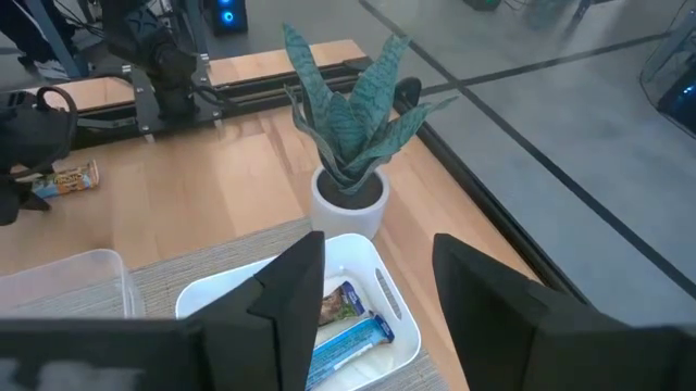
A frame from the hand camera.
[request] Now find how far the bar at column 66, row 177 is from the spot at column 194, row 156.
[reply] approx 16.5 cm
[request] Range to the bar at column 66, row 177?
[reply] 47.3 cm from the camera.
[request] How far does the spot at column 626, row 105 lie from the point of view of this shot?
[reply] Estimated at 239.4 cm.
